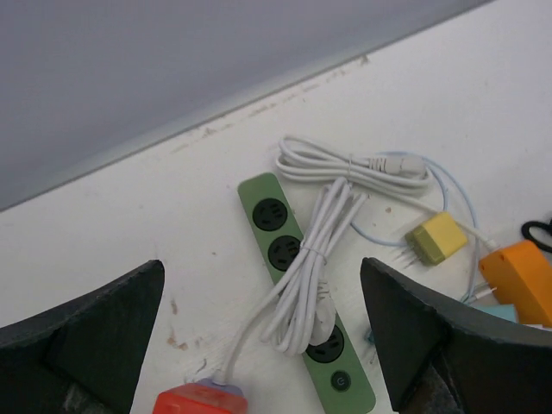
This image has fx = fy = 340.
Tap the socket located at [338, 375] on its side nearest the yellow plug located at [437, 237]. Does it scoot left or right as the camera sees it?
Left.
Would a leftward swipe starting at the socket, as seen by the camera, head toward the yellow plug?
No.
If each object's y is its pixel distance from the top edge of the image, which is nearer zero, the socket or the yellow plug?
The yellow plug.
